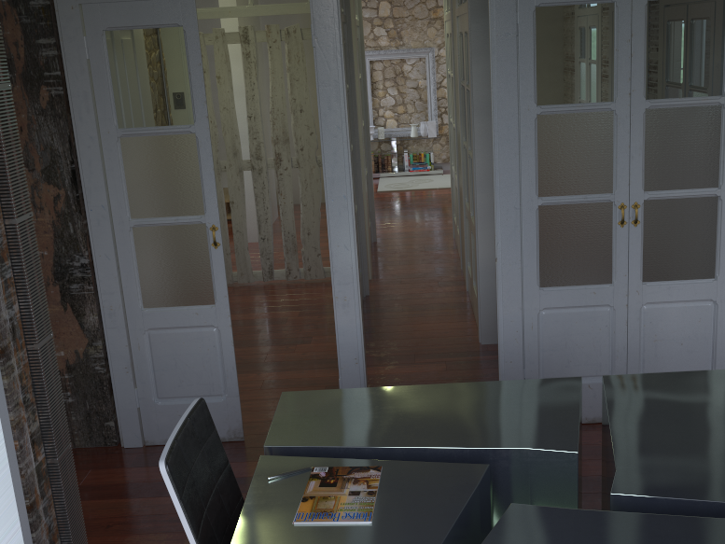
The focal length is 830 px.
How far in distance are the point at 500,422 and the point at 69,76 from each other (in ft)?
8.18

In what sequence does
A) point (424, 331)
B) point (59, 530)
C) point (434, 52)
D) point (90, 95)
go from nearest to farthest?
point (59, 530) → point (90, 95) → point (424, 331) → point (434, 52)

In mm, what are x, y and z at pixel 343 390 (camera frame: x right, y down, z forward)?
(-70, 454, 3190)

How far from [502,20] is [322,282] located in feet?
12.1

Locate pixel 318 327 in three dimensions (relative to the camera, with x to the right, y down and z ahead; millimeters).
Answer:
(-309, 390, 5909)

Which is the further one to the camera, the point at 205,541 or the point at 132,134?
the point at 132,134

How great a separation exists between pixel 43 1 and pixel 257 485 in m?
2.48

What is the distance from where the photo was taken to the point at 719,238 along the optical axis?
3892mm

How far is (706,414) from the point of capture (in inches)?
109

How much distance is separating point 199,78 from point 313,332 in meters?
2.42

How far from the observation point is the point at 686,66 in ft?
12.1

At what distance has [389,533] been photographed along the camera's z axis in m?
2.26

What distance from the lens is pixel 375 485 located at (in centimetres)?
249

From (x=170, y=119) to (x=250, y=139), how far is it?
2.88 metres

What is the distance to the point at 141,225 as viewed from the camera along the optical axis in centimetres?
401

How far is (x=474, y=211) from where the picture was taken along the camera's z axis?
5.19m

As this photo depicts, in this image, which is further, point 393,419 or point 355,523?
point 393,419

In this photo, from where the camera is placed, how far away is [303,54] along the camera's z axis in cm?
653

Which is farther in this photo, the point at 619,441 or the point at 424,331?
the point at 424,331

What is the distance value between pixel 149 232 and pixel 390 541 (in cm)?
230

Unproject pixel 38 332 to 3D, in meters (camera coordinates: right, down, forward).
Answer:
(-1.01, 0.19, 2.65)

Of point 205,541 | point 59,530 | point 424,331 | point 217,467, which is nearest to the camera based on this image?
point 205,541

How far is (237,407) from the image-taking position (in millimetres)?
4243
